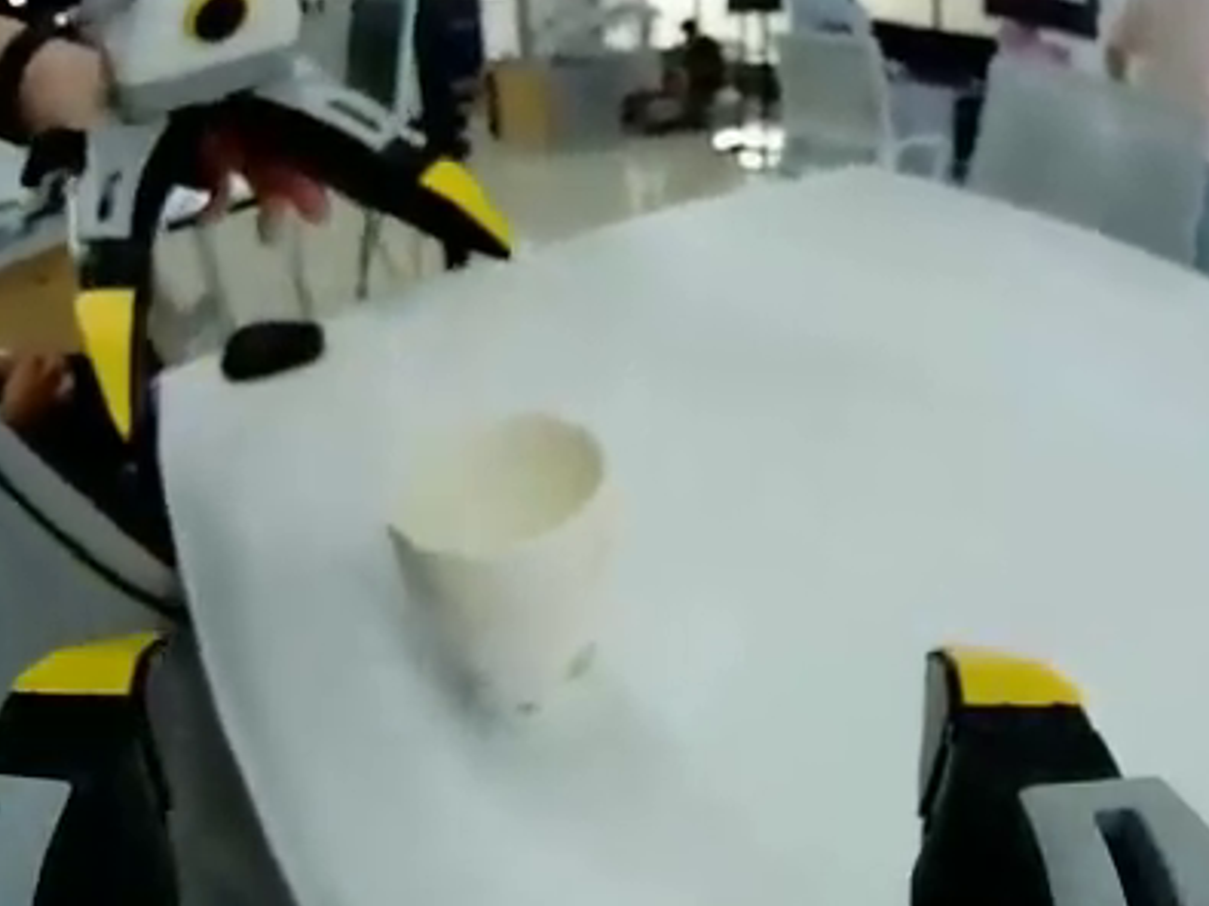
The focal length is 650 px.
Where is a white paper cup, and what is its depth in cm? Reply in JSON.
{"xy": [503, 518], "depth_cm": 20.6}
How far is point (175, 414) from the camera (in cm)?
47.4
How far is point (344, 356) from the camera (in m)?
0.538
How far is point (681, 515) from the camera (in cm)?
33.8
